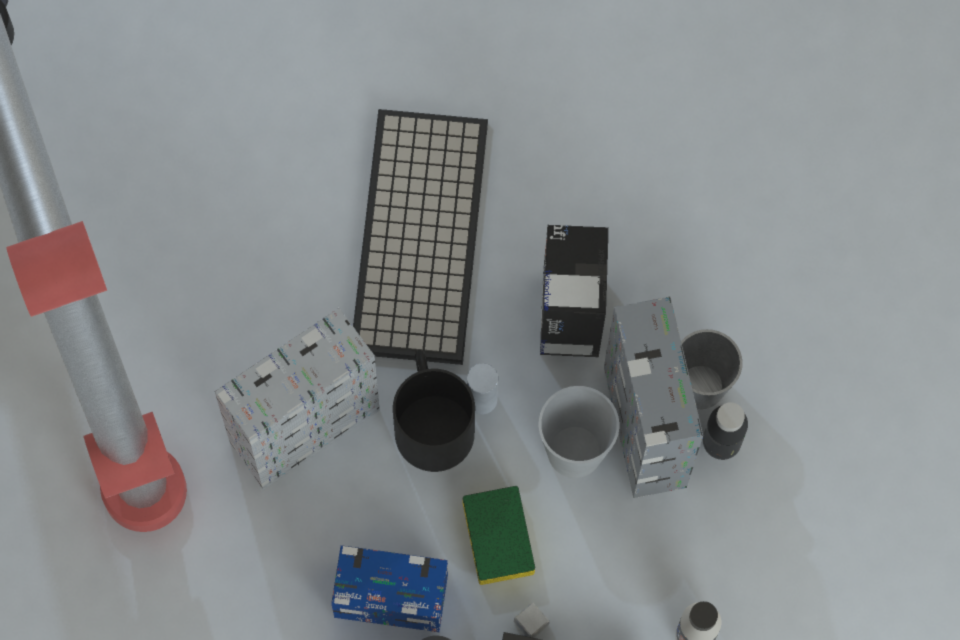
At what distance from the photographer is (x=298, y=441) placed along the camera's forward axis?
301.8 cm

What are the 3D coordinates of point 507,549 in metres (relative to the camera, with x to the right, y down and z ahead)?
(0.031, 0.255, 3.047)

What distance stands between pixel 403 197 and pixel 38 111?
0.447 metres

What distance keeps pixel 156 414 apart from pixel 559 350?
0.465m

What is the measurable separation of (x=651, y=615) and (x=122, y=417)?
64.3 cm

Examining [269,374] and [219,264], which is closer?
[269,374]

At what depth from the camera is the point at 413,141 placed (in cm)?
321.3

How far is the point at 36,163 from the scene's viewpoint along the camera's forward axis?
8.938ft

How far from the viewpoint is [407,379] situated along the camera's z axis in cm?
303.1

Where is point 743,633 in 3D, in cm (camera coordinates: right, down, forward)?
(29.3, 34.9, 305.0)

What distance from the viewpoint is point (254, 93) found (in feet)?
10.647

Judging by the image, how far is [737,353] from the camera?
10.013 ft

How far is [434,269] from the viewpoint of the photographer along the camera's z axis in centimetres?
316.1

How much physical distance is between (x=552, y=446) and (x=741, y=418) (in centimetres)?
22.9

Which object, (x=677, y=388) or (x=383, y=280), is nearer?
(x=677, y=388)

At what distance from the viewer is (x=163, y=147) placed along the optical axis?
3.223 m
